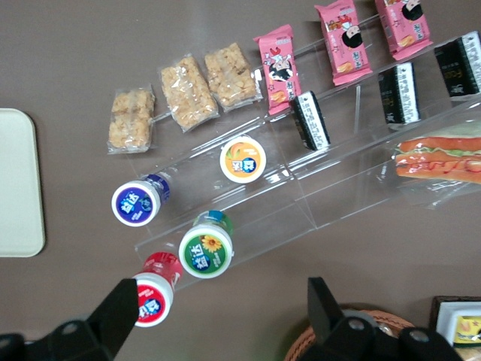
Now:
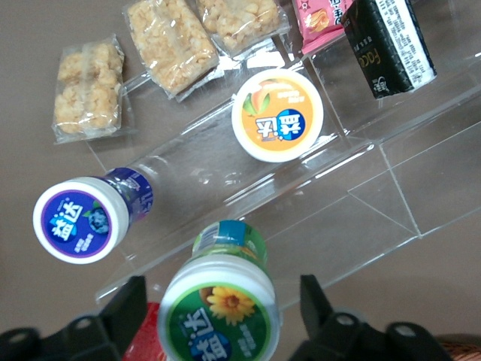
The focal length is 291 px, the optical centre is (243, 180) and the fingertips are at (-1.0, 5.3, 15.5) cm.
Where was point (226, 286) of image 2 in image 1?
[210, 235]
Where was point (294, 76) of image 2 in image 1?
[252, 141]
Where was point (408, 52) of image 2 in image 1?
[315, 131]
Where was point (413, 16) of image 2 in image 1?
[319, 112]
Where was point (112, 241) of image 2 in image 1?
[152, 215]
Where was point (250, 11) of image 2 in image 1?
[239, 86]
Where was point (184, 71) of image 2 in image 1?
[195, 116]
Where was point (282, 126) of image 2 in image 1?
[245, 165]
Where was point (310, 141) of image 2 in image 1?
[258, 174]
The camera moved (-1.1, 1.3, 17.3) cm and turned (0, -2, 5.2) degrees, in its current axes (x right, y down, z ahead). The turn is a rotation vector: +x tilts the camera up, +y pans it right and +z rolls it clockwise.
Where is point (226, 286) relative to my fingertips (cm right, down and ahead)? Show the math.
Match in image 1: (210, 235)
Lens distortion: small
Corrected for the turn = (210, 235) rotated by (0, 2, -5.2) degrees = (225, 237)
Disparity in y = 237 − 286 = -49 px
Pixels from centre = 237 − 180 = 57 px
Depth = (focal length × move down − pixels from centre × move ahead) / disparity = (291 × 1.3 − 57 × 17.3) / (-49) = (378.3 − 986.1) / (-49) = -607.8 / (-49) = 12.4 cm
Right of the camera = (x − centre x) × depth / focal length = (226 − 243) × 12.4 / 291 = -0.7 cm
Down from the camera = (y − centre y) × depth / focal length = (286 − 180) × 12.4 / 291 = 4.5 cm
From the fingertips = (right, down, depth) − fingertips = (-0.7, 4.5, 12.4) − (-1.0, 5.3, 15.5) = (0.3, -0.8, -3.1) cm
Between the fingers? maybe
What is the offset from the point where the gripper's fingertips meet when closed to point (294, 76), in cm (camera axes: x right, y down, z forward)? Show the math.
Match in image 1: (252, 141)
Lens distortion: small
Corrected for the turn = (252, 141) rotated by (0, 2, -5.2) degrees = (259, 140)
Disparity in y = 140 − 76 = 64 px
Pixels from centre = 140 − 180 = -40 px
Depth = (focal length × move down − pixels from centre × move ahead) / disparity = (291 × 1.3 − (-40) × 17.3) / 64 = (378.3 − (-692)) / 64 = 1070.3 / 64 = 16.7 cm
Right of the camera ≈ 3.0 cm
Down from the camera ≈ -6.1 cm
From the fingertips = (right, down, depth) − fingertips = (3.0, -6.1, 16.7) − (-1.0, 5.3, 15.5) = (4.0, -11.4, 1.2) cm
Between the fingers? no
